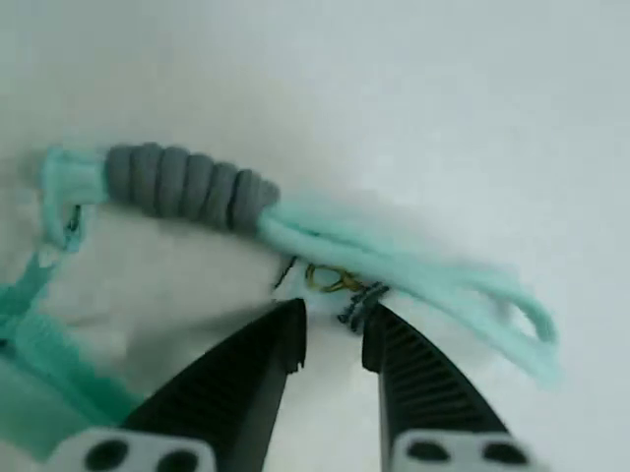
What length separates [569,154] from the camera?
0.551 feet

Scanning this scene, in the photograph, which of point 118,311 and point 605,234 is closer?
point 118,311

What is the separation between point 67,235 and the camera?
0.427 ft

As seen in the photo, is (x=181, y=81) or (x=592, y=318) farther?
(x=592, y=318)

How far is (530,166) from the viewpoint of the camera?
0.17m

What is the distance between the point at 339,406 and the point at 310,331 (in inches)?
1.29

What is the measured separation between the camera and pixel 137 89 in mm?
134

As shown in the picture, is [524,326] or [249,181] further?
[524,326]

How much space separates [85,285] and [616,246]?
19.3cm

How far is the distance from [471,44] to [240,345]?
0.13 m

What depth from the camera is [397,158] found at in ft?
0.51

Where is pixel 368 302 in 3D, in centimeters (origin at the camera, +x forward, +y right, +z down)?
(15.2, 1.5, 2.3)

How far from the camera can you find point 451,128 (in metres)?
0.16

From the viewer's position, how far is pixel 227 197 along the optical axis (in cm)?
13.0

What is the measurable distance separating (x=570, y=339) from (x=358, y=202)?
0.10 m

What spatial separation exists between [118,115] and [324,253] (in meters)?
0.07

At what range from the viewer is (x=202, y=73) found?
0.451ft

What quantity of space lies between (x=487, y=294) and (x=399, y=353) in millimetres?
71

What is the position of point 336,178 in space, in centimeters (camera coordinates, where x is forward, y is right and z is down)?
(15.0, 0.4, -2.0)

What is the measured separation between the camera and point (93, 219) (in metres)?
0.13

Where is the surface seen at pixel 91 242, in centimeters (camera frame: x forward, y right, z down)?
(13.4, -7.0, 0.2)
